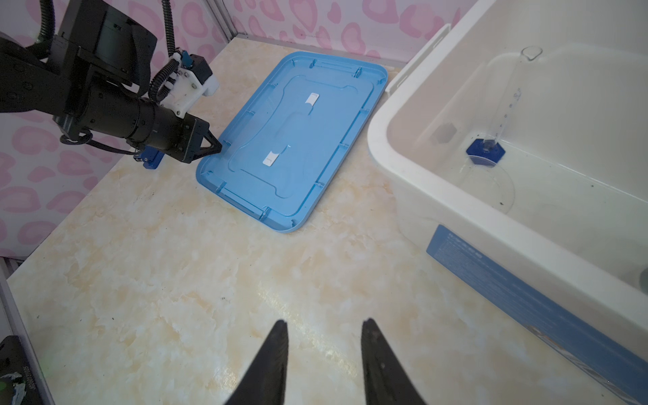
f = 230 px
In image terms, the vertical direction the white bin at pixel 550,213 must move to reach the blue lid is up.
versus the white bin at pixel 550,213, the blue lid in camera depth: farther
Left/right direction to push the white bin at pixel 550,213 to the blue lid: left.
